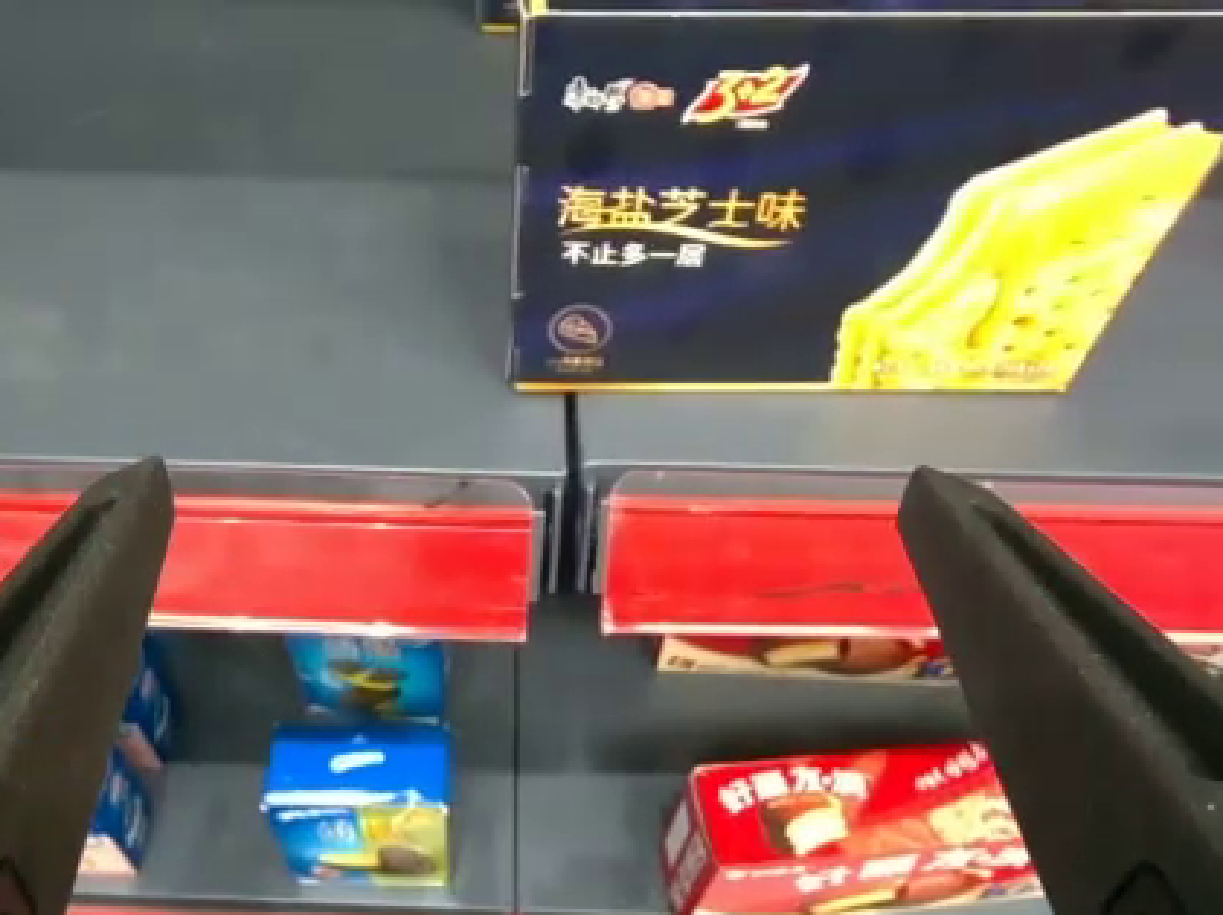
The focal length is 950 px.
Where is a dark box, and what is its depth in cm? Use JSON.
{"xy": [887, 201], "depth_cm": 21.7}
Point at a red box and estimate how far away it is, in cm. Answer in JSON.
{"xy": [826, 829], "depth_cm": 48.0}
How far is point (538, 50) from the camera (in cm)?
19.0
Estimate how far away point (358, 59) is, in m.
0.386
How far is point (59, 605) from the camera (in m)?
0.092
